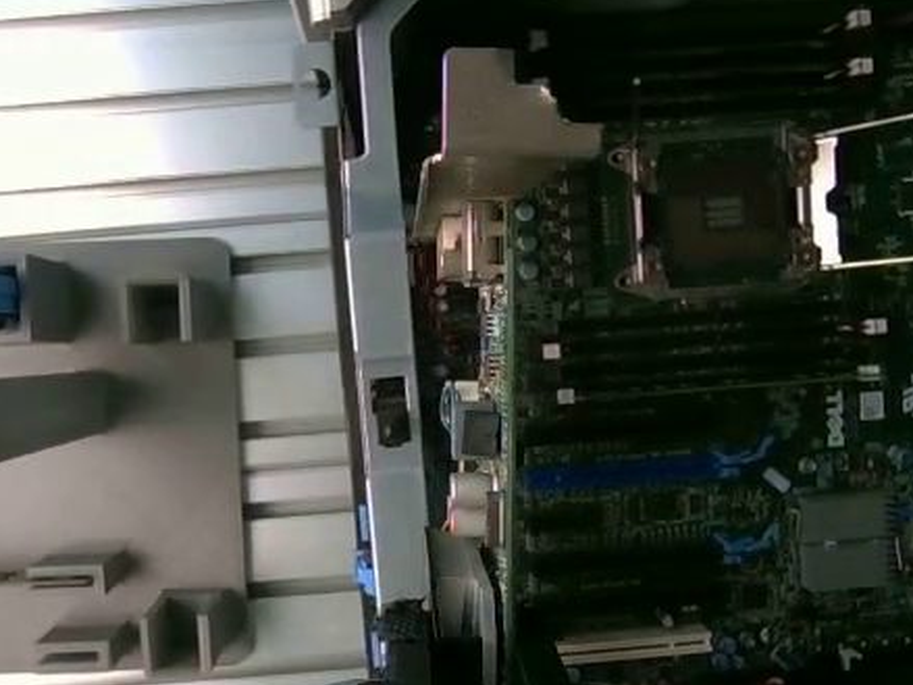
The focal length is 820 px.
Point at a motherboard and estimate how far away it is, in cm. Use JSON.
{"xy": [764, 398], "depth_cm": 38.4}
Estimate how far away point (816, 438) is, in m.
0.386
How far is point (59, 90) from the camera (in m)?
0.386
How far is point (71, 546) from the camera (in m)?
0.398
